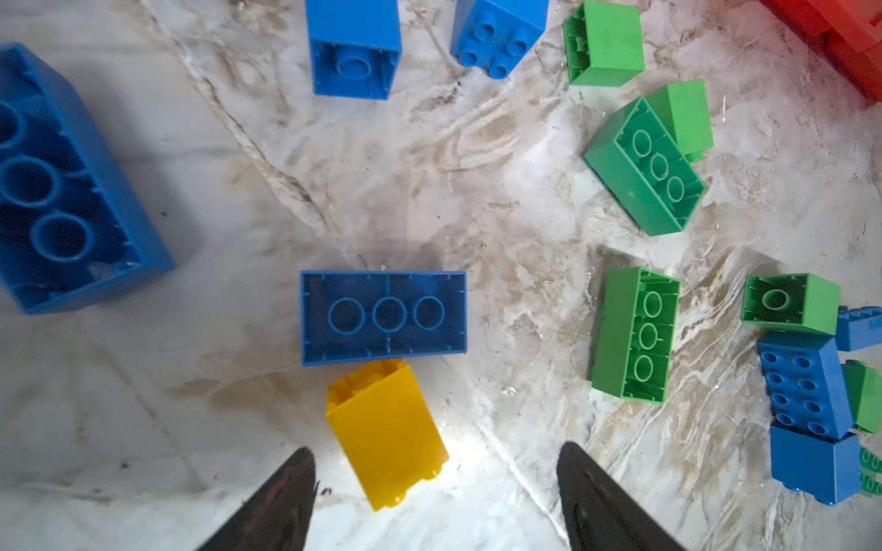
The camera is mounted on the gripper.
Query: How far the fingers are from the long blue lego at 384,317? Answer in inches.
Result: 2.1 inches
Query: Is the yellow lego at 387,435 sitting left or right of the fingertips?
Result: Left
Query: Please estimate how far the yellow lego at 387,435 lies ahead of the gripper tips along its pointing axis. Answer in inches.
Result: 0.6 inches
